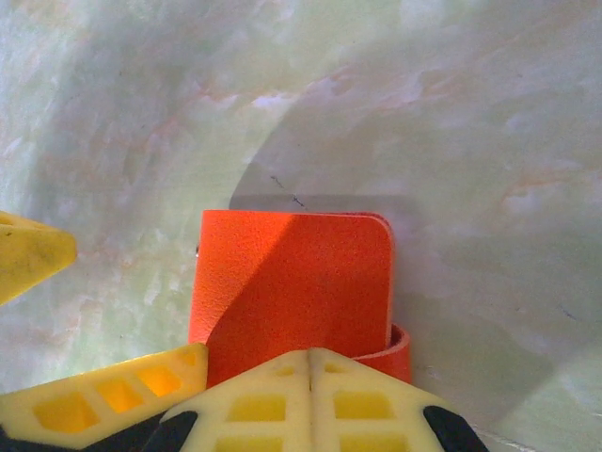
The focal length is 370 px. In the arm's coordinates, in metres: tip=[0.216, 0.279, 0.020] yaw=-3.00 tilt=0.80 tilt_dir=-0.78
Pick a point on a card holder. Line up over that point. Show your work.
Card holder: at (292, 282)
Spot straight below the gripper: (342, 358)
Offset right in the image ≈ -0.009 m
Offset up in the image ≈ 0.022 m
Image right, in the arm's axes = (cos(yaw), sin(yaw)) = (cos(-3.00), sin(-3.00)) = (-0.990, -0.141)
Image up, in the arm's axes = (-sin(yaw), cos(yaw)) = (0.141, -0.990)
Move = offset right · image right + offset up · image up = -0.009 · (-0.990, -0.141) + 0.022 · (0.141, -0.990) = (0.012, -0.021) m
New position = tip + move = (0.216, 0.279) + (0.012, -0.021) = (0.228, 0.258) m
Distance to move = √(0.012² + (-0.021)²) = 0.024 m
Lined up before the move (within 0.02 m)? 0.024 ≥ 0.02, so no
